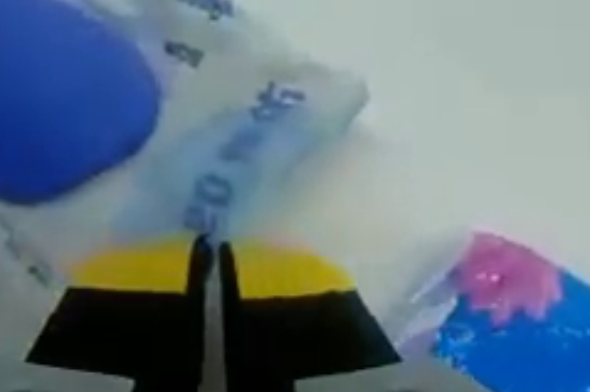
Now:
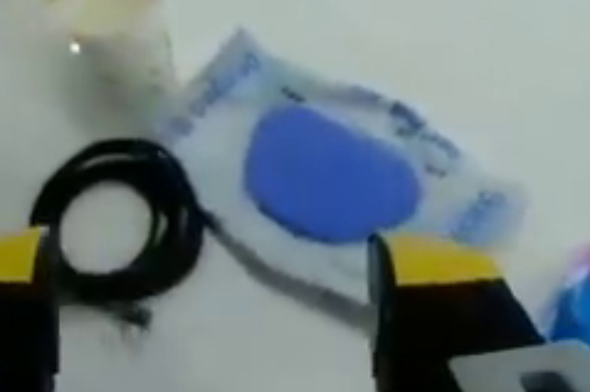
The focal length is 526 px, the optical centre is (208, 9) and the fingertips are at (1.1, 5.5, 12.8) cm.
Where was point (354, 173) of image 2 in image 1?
[59, 75]
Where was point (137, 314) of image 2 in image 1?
out of view
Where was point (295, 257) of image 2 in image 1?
out of view
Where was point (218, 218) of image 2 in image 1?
out of view
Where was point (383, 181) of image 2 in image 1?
[102, 83]
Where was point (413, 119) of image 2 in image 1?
out of view
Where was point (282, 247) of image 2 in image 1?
out of view
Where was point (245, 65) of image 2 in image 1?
out of view
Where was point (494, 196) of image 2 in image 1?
[293, 94]
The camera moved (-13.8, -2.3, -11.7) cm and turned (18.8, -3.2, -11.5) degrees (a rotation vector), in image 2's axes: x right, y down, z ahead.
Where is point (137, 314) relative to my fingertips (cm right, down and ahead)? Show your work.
Same point in image 1: out of view, so can't triangulate
Depth ~ 22.8 cm
Right of the camera ~ -3.5 cm
Down from the camera ~ 15.2 cm
Offset = (right, down, depth) - fingertips = (-3.5, 15.2, 22.8) - (1.1, 5.5, 12.8) = (-4.6, 9.7, 10.0) cm
Between the fingers? no
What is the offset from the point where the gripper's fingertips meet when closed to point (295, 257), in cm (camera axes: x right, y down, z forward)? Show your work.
Same point in image 1: out of view, so can't triangulate
Depth ~ 24.0 cm
Right of the camera ~ 4.4 cm
Down from the camera ~ 12.4 cm
Offset = (right, down, depth) - fingertips = (4.4, 12.4, 24.0) - (1.1, 5.5, 12.8) = (3.3, 6.9, 11.2) cm
Between the fingers? no
